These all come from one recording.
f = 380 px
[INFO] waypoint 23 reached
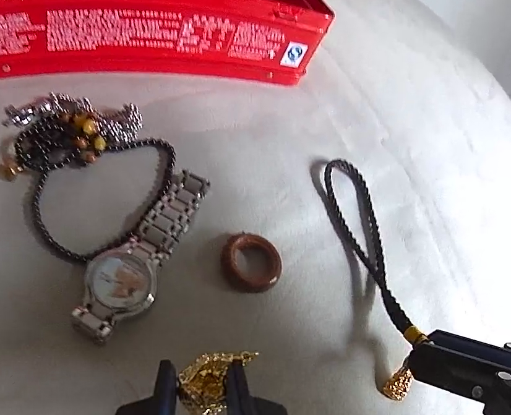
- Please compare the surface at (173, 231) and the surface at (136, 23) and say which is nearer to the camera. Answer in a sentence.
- Of the surface at (173, 231) and the surface at (136, 23), the camera is closer to the surface at (173, 231).
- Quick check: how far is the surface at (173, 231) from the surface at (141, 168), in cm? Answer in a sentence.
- Taking depth into account, the surface at (173, 231) and the surface at (141, 168) are 4.4 cm apart.
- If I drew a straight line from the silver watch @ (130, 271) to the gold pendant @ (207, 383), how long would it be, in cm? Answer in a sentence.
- Taking depth into account, the silver watch @ (130, 271) and the gold pendant @ (207, 383) are 6.1 cm apart.
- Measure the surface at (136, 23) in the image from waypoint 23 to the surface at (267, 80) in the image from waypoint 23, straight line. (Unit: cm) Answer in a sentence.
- A straight line from the surface at (136, 23) in the image from waypoint 23 to the surface at (267, 80) in the image from waypoint 23 would be 10.6 cm long.
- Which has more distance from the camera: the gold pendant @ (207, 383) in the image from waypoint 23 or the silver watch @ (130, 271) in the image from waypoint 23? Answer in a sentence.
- Ranking the silver watch @ (130, 271) in the image from waypoint 23 and the gold pendant @ (207, 383) in the image from waypoint 23 by depth, the farther comes out as the silver watch.
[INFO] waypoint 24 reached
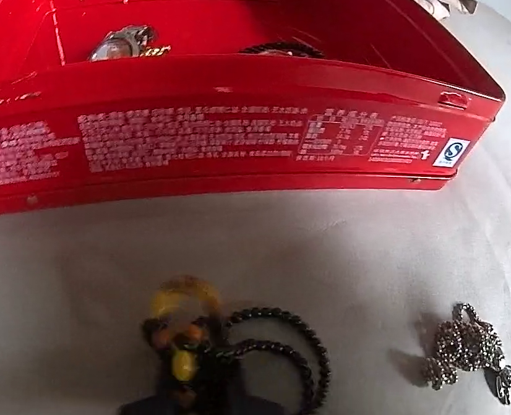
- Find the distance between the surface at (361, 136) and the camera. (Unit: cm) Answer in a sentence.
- From where the picture was taken, the surface at (361, 136) is about 15.3 cm away.
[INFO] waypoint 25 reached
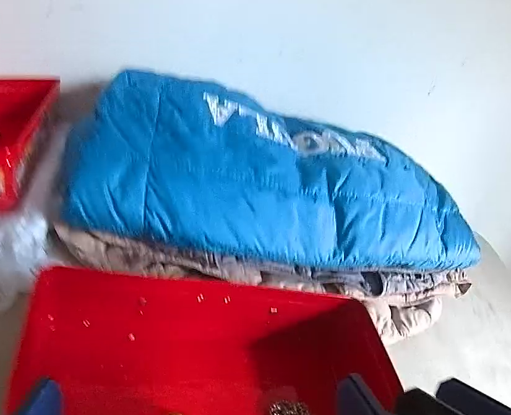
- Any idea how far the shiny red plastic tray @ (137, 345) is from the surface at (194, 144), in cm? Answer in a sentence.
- A string stretched from the shiny red plastic tray @ (137, 345) to the surface at (194, 144) would measure 17.9 cm.
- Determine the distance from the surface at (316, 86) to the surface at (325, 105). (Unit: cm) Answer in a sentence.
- The direct distance between the surface at (316, 86) and the surface at (325, 105) works out to 3.7 cm.
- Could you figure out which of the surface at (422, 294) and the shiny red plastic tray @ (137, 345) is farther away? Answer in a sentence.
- Checking the surface at (422, 294) against the shiny red plastic tray @ (137, 345), the farther from the camera turns out to be the surface at (422, 294).
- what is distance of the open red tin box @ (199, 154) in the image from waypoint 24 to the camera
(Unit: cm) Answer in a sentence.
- From the look of it, the open red tin box @ (199, 154) in the image from waypoint 24 is 14.3 cm from the camera.
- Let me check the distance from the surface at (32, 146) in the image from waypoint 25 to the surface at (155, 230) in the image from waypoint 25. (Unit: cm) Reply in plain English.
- Straight-line distance, the surface at (32, 146) in the image from waypoint 25 to the surface at (155, 230) in the image from waypoint 25: 18.5 cm.
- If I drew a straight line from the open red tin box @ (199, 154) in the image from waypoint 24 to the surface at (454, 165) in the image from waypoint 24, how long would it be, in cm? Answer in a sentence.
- The segment joining the open red tin box @ (199, 154) in the image from waypoint 24 and the surface at (454, 165) in the image from waypoint 24 has a length of 13.2 cm.
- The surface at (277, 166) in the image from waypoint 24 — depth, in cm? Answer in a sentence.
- The estimated depth of the surface at (277, 166) in the image from waypoint 24 from the camera is 15.8 cm.
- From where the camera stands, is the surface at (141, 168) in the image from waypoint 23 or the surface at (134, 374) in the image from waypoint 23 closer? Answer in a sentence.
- Of the surface at (134, 374) in the image from waypoint 23 and the surface at (141, 168) in the image from waypoint 23, the one nearer the lens is the surface at (134, 374) in the image from waypoint 23.
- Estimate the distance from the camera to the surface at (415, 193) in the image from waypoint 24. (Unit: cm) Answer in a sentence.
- The distance from the camera to the surface at (415, 193) in the image from waypoint 24 comes out to 19.0 cm.
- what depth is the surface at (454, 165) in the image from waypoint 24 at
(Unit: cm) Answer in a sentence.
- The surface at (454, 165) in the image from waypoint 24 lies at roughly 18.1 cm from the camera.
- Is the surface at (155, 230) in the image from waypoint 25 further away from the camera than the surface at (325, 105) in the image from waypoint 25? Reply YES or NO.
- NO
